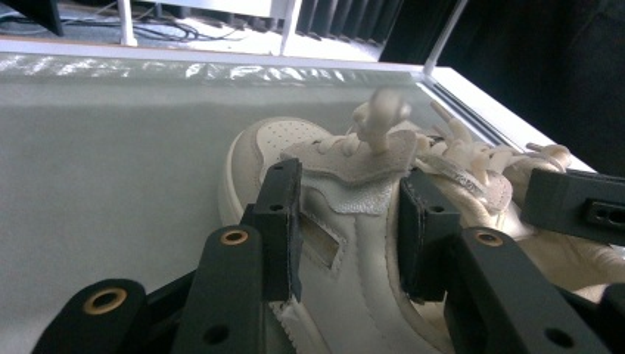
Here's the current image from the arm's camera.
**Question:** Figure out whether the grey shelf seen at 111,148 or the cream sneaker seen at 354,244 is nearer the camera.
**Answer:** That's the cream sneaker.

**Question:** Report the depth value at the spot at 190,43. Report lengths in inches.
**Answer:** Approximately 67.9 inches.

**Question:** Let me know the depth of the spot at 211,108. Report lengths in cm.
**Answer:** Close to 23.5 centimeters.

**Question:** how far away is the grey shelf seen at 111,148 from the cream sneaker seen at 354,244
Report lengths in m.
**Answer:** 0.159 meters

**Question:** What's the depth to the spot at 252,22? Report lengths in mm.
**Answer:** Roughly 2078 millimeters.

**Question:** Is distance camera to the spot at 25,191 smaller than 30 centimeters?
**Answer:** yes

